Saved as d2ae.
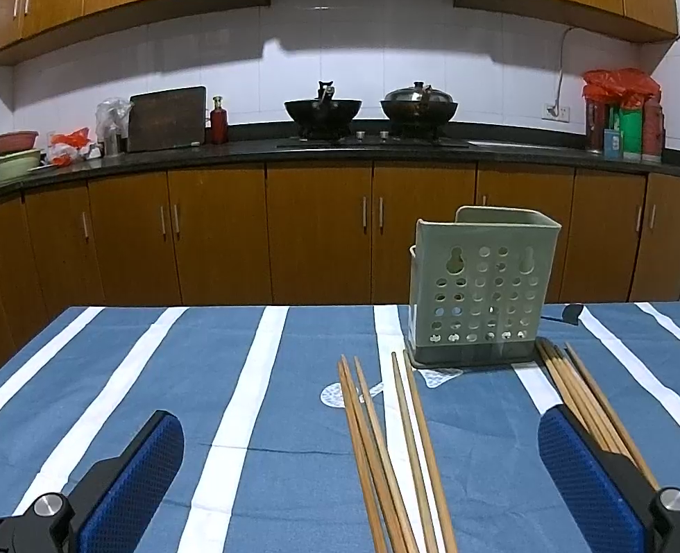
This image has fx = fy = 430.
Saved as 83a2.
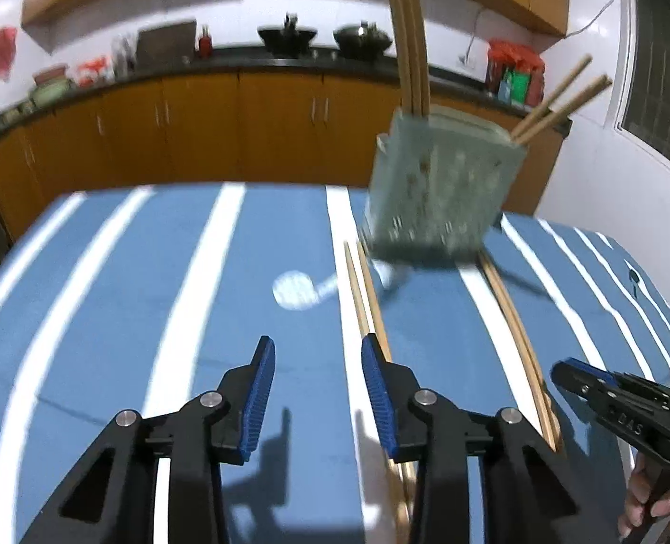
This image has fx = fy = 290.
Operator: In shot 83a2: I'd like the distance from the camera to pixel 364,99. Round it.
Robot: 1.2 m
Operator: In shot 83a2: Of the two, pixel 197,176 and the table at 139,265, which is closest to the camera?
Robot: the table at 139,265
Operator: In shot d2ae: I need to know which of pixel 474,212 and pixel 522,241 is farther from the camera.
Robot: pixel 474,212
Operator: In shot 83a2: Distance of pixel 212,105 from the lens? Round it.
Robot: 1.1 m
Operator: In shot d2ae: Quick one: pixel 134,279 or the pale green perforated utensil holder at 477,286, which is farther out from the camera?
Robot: pixel 134,279
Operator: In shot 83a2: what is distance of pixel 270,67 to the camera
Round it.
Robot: 1.0 m
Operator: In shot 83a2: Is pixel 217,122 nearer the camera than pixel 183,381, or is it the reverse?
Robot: pixel 183,381
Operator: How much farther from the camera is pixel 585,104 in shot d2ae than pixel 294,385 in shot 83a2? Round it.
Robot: 1.7 m
